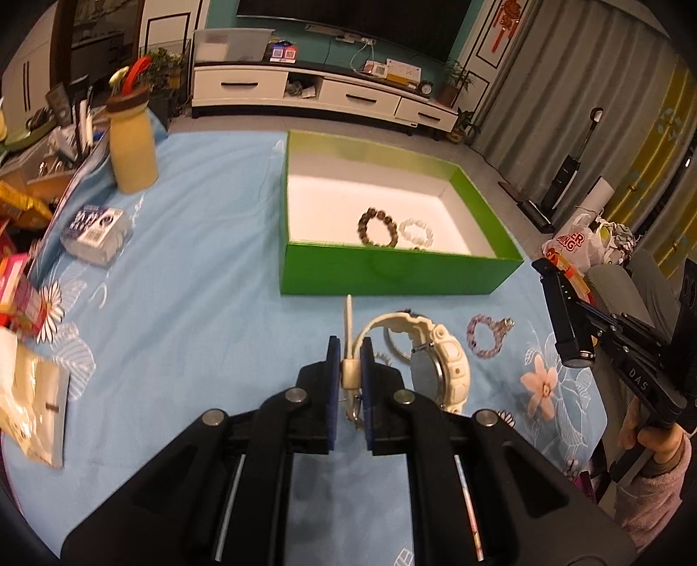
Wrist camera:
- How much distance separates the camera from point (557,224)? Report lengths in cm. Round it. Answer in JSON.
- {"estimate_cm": 169}
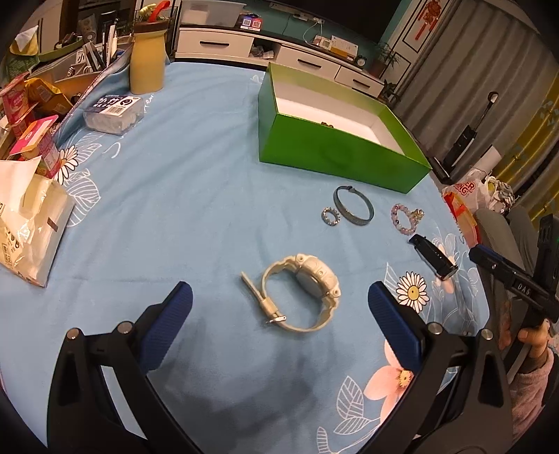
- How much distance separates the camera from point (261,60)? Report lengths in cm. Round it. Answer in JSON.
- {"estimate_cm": 143}
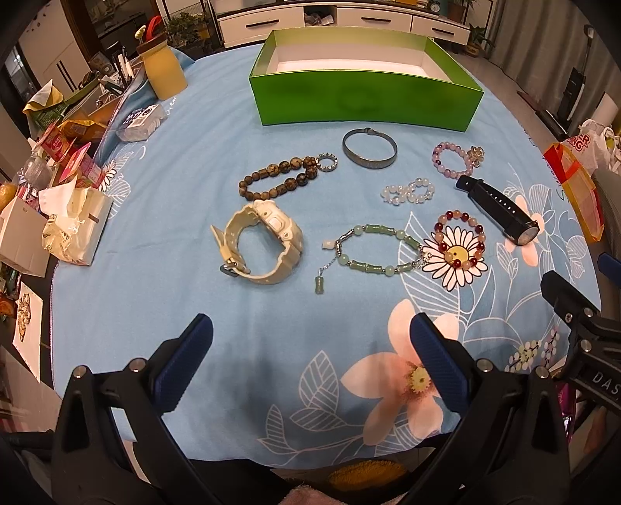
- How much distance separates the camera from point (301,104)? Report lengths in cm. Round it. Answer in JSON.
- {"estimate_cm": 23}
